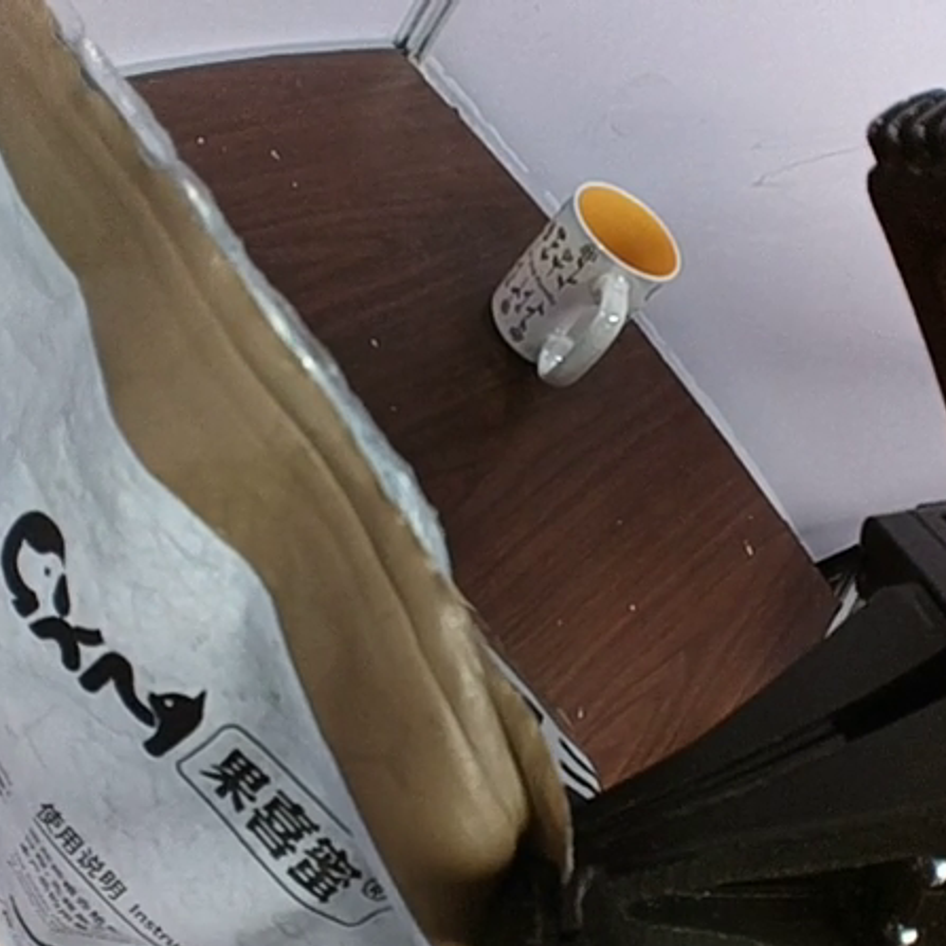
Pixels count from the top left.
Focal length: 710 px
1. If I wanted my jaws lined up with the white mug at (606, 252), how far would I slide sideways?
It's 0.028 m right.
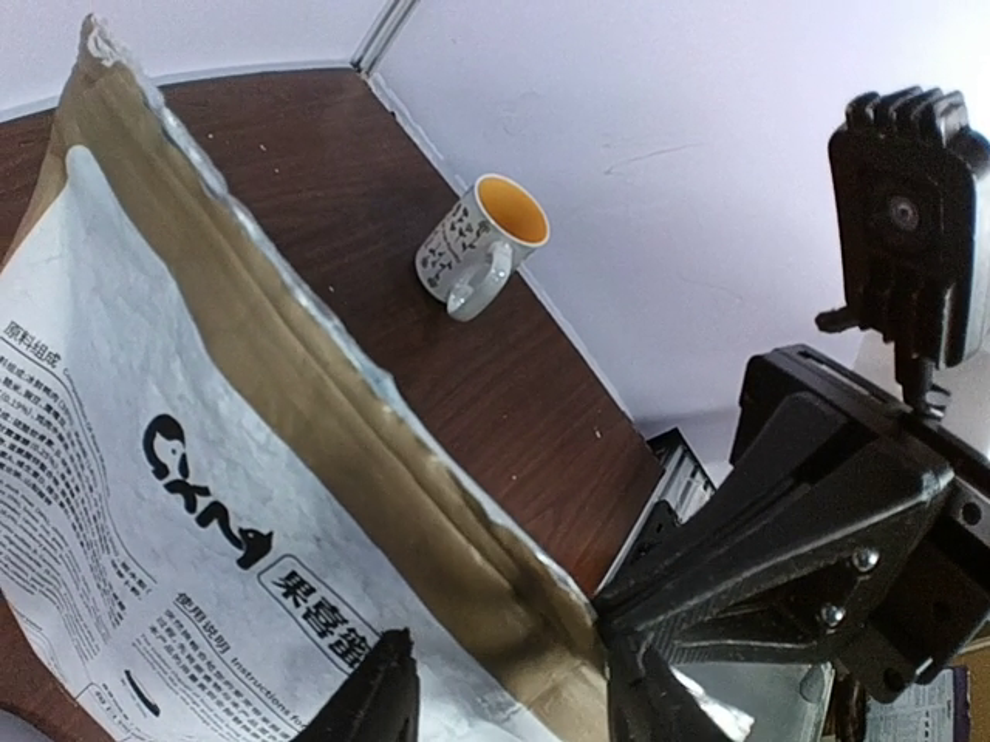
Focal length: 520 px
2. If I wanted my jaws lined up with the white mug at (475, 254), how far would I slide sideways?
It's 0.036 m left.
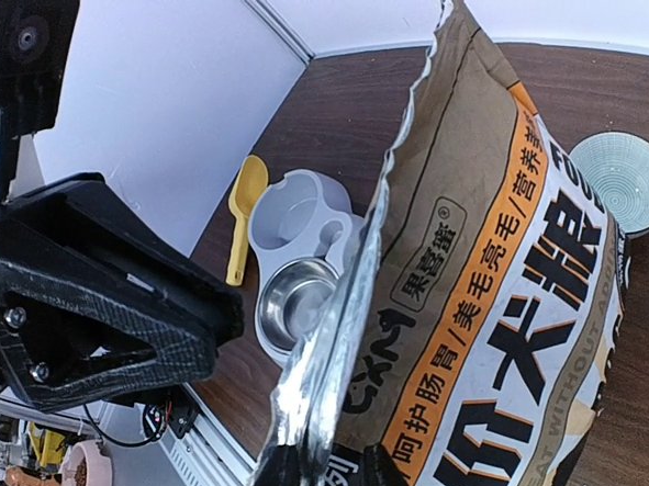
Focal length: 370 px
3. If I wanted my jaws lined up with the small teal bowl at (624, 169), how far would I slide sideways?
It's 0.291 m right.
